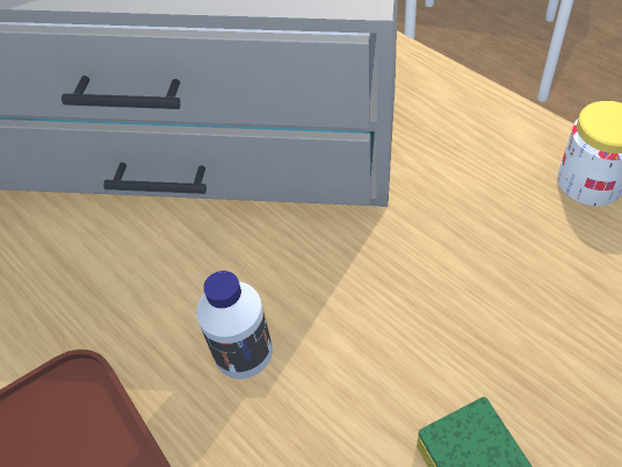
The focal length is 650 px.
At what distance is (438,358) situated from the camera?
0.639 metres

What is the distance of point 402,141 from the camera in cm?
82.5

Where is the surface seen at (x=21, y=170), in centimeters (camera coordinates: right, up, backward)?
(-32.6, 7.2, -77.0)

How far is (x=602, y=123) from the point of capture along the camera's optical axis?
0.677 meters

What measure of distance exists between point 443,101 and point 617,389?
0.433 m

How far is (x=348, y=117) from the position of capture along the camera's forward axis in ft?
2.108

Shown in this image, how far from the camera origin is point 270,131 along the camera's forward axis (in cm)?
68.2

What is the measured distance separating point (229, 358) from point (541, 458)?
0.968 feet

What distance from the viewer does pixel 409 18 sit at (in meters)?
1.667

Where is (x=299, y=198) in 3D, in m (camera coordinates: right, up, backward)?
(-0.012, 0.041, -0.750)

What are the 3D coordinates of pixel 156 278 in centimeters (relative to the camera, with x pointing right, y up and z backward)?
(-16.6, -4.8, -72.5)

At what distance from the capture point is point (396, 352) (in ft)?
2.122

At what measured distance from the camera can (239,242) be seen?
0.746 m

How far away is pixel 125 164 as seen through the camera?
73.9cm
